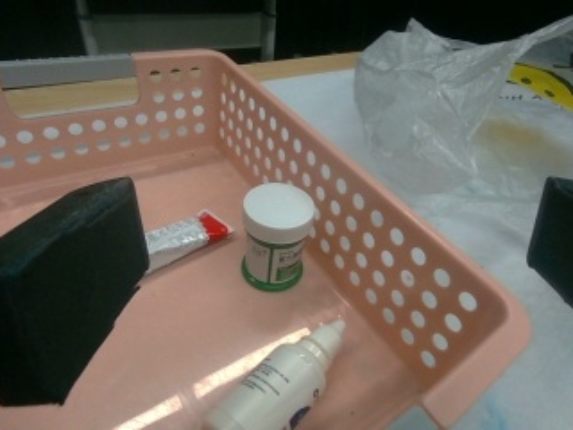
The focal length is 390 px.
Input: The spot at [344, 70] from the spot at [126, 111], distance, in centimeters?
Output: 33.1cm.
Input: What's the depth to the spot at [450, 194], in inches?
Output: 13.2in.
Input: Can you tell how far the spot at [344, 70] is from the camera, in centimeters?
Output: 53.2cm.
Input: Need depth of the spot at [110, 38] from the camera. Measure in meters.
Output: 1.503m.
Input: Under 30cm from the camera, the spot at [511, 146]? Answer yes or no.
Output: No.
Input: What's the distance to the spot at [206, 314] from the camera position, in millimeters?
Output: 227mm.
